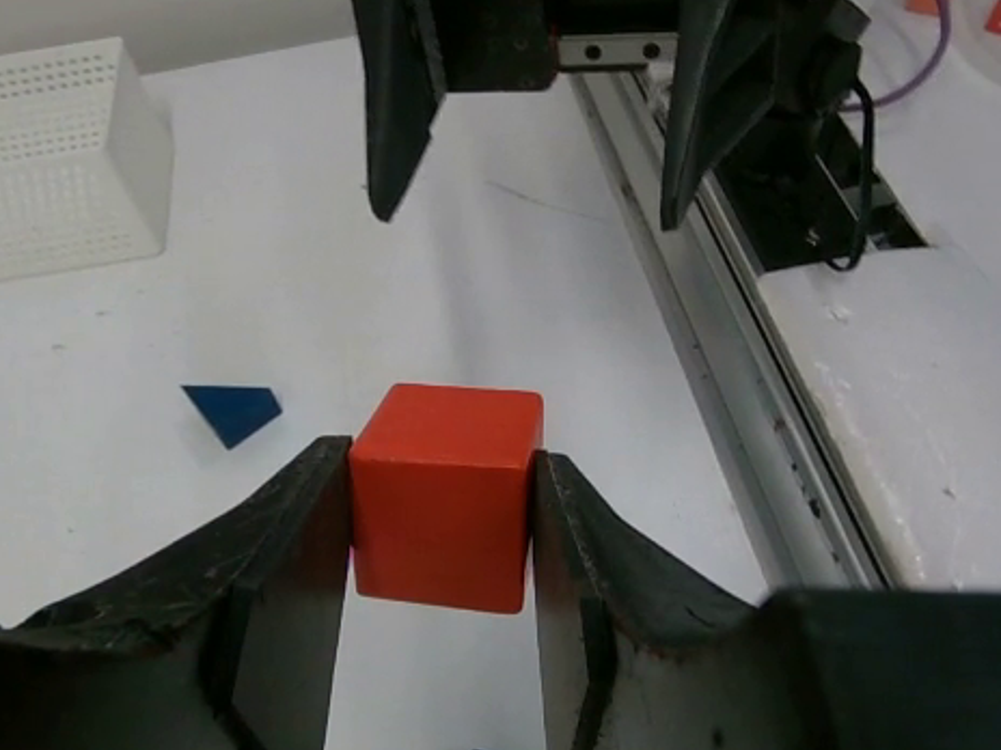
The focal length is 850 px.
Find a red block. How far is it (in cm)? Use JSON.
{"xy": [443, 453], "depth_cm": 13.8}
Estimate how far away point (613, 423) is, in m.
0.507
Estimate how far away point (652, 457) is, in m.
0.492
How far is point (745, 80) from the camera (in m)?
0.262
